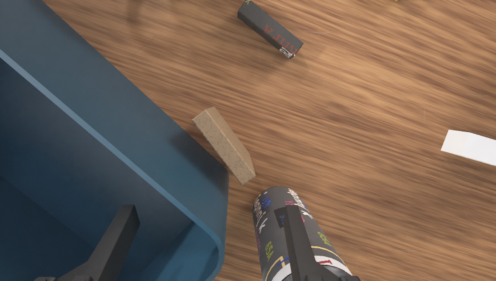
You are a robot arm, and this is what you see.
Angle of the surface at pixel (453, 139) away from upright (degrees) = 0 degrees
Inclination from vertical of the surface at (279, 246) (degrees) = 0 degrees
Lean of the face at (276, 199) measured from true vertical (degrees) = 0 degrees
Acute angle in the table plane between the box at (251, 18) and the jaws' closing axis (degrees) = 36 degrees
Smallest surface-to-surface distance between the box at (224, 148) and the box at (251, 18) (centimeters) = 7.9 centimetres
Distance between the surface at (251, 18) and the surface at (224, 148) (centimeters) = 11.9 centimetres
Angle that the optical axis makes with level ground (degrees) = 81 degrees
